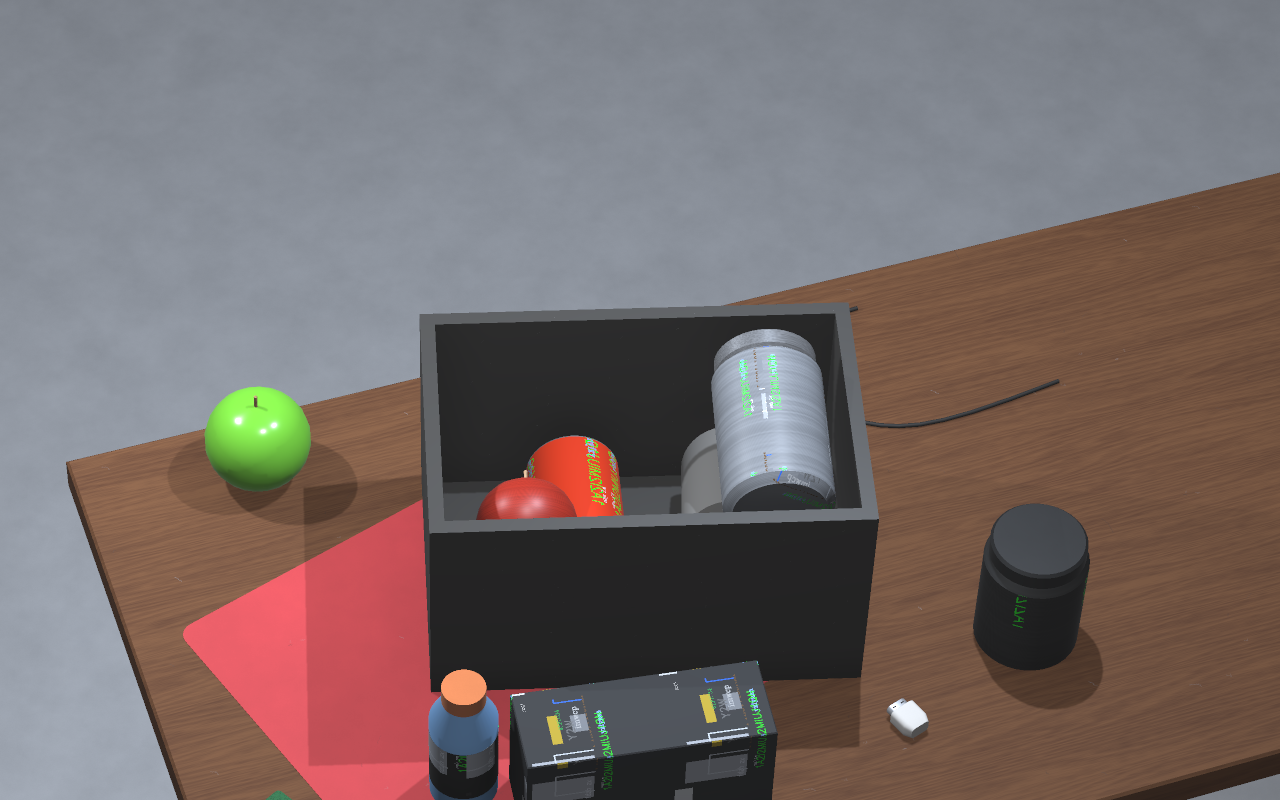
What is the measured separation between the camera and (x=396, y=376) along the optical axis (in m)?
3.971

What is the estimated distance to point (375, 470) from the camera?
2.983 meters

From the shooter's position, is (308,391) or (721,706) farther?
(308,391)

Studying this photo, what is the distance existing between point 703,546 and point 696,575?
0.030m

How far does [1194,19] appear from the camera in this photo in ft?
14.280

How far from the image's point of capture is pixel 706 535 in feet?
8.997

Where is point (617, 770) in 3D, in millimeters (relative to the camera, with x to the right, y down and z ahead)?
(-15, 244, 2710)

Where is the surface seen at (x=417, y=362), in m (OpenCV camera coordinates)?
(-0.216, -0.036, 3.985)

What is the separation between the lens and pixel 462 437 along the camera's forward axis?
293.8cm

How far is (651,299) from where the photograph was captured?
13.292 feet

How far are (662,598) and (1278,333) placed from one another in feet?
1.947

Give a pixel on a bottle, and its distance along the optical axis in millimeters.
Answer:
(463, 740), 2722 millimeters

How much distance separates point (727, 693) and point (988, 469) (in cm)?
36.2

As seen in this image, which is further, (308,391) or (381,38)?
(381,38)

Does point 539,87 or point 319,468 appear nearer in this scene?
point 319,468

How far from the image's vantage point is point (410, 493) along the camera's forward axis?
296.9 cm

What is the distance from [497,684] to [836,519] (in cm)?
27.9

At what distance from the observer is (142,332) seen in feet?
13.122
